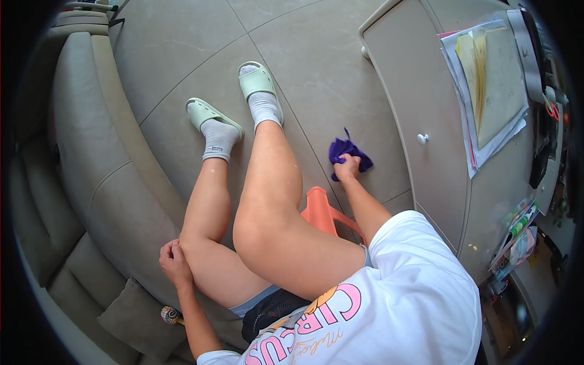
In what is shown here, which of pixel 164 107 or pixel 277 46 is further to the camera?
pixel 164 107

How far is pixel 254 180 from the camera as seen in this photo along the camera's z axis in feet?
0.944

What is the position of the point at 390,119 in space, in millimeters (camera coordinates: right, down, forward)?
(333, -198, 575)

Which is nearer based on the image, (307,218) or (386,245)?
(386,245)

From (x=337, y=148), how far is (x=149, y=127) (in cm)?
76.8

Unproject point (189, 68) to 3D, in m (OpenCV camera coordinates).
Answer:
(-0.379, -0.385, 0.508)

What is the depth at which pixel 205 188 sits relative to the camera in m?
0.452

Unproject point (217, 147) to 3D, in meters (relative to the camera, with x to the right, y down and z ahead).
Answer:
(-0.226, -0.083, 0.507)

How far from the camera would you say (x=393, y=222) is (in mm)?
322

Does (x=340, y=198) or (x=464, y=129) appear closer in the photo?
(x=464, y=129)

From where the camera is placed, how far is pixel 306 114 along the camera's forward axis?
1.929 ft

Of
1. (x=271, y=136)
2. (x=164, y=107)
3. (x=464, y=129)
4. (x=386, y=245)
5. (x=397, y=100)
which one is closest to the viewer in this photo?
(x=464, y=129)

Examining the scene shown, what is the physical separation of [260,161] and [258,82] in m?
0.303

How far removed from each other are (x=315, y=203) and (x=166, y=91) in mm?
708

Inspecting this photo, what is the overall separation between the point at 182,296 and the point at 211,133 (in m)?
0.446

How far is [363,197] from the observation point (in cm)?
43.4

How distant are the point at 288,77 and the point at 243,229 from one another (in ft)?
1.607

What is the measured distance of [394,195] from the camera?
0.685 metres

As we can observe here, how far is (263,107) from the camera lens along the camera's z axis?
0.481 m

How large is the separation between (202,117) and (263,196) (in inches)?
15.99

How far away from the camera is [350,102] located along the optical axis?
0.563 metres

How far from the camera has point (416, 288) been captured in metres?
0.139

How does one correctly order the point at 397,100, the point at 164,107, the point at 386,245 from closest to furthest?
the point at 386,245, the point at 397,100, the point at 164,107
